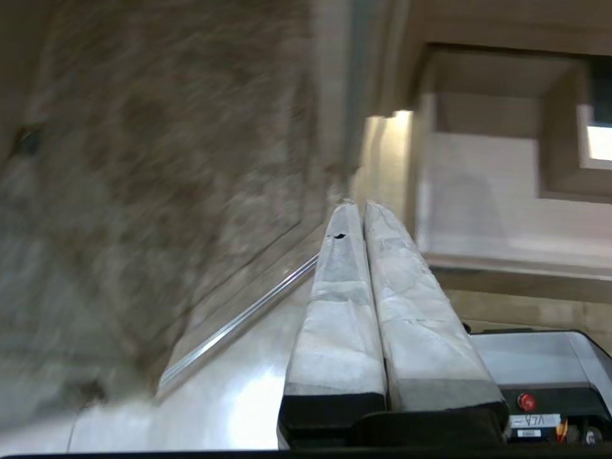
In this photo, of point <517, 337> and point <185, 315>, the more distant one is point <185, 315>.
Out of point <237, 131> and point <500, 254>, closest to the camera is point <500, 254>.
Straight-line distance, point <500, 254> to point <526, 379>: 8.7 inches.
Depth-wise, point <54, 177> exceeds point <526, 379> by 14.4 inches.
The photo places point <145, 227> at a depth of 40.2 inches.
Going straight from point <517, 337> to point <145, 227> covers 33.4 inches.
